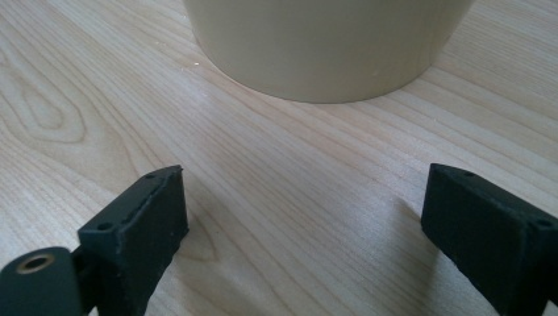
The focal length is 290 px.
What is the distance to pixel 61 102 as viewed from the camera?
0.415 ft

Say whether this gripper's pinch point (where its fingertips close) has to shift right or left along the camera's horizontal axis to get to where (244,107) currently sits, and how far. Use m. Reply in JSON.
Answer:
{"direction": "left", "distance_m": 0.024}

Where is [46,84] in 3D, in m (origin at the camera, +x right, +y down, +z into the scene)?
(-0.107, -0.034, 0.131)

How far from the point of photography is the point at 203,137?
0.118 metres

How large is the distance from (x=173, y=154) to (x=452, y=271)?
0.108 metres

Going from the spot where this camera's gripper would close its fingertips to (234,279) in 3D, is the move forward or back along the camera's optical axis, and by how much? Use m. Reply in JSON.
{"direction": "back", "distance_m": 0.020}

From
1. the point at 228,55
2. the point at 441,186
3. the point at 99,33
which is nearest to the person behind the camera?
the point at 441,186

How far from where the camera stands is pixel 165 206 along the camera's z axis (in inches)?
3.00

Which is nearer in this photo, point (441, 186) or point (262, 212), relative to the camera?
point (441, 186)

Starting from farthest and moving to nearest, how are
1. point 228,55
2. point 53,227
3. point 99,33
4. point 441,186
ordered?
point 99,33 → point 228,55 → point 53,227 → point 441,186

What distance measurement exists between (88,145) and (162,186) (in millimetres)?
63

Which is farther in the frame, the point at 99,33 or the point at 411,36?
the point at 99,33

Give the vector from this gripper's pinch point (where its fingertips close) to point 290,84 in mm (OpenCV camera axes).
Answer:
(-4, -39, 5)

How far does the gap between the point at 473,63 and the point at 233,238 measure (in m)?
0.138

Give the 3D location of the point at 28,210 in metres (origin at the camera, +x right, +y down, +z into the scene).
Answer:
(-0.090, 0.019, 0.103)

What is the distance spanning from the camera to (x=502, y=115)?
123mm

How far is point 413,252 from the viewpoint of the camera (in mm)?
96

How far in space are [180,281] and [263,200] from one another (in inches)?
1.49

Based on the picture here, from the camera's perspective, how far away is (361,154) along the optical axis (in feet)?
0.373

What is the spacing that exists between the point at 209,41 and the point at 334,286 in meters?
0.108

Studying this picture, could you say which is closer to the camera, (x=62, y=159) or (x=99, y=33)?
(x=62, y=159)

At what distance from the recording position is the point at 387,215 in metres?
0.102

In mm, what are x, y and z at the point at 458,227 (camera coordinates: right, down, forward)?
(47, 18, 74)

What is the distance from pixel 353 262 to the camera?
0.094 meters

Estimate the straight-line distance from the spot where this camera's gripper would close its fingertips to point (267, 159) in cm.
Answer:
1.5

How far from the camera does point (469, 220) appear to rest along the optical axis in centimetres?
7.0

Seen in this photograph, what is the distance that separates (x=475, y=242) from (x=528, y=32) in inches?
5.68
